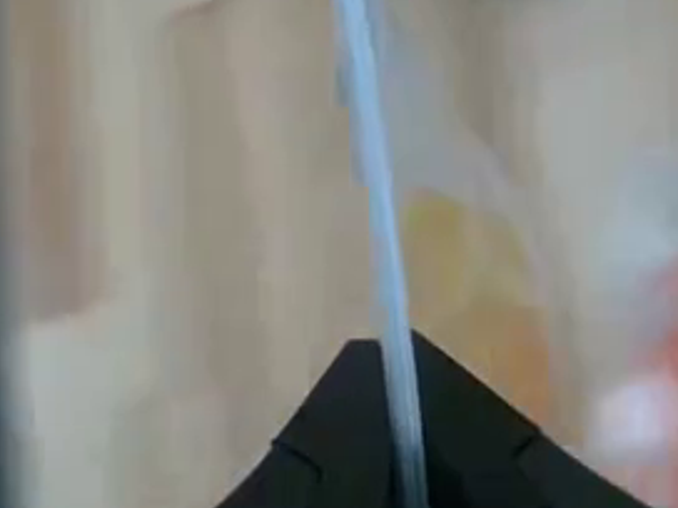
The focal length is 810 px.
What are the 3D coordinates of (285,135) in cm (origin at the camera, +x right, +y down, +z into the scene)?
(-2.1, -4.6, 31.2)

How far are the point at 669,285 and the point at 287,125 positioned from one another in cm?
14.7

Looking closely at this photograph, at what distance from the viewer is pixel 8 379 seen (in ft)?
1.130

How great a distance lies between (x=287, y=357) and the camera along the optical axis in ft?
1.004

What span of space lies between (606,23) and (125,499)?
0.254 m

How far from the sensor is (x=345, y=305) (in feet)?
0.985

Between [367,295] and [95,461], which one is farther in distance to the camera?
[95,461]

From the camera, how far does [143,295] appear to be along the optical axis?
1.072ft

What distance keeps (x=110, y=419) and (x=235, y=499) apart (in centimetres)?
28.1

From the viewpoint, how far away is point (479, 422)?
0.077 meters

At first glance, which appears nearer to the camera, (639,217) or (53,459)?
(639,217)

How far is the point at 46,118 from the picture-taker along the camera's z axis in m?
0.347

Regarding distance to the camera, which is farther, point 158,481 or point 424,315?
point 158,481

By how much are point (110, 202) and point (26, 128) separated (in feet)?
0.187

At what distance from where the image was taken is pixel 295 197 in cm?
30.9

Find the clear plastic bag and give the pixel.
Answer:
[387, 232]

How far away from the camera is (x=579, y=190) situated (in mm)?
277

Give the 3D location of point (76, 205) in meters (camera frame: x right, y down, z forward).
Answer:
(-0.112, -0.021, 0.340)
